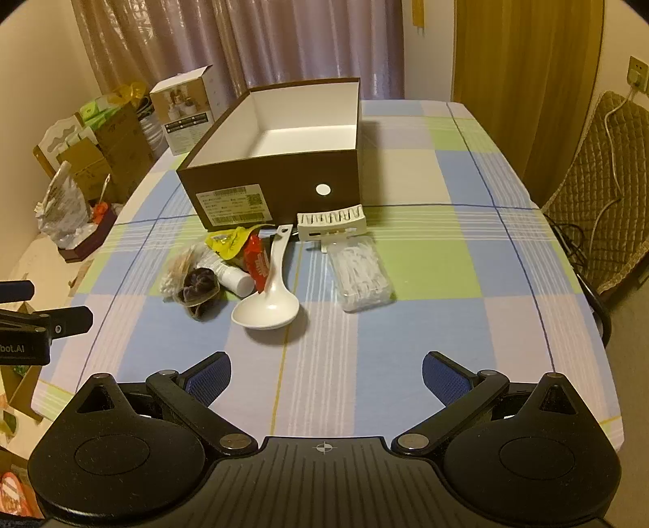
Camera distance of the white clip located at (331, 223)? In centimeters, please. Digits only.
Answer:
35.6
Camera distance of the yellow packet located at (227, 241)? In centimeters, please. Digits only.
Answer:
37.6
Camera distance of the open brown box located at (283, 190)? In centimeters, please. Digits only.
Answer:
36.7
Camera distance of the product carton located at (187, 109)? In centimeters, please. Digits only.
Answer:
54.0
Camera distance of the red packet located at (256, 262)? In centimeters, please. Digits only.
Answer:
32.1
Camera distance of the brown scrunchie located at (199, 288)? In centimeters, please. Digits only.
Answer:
31.6
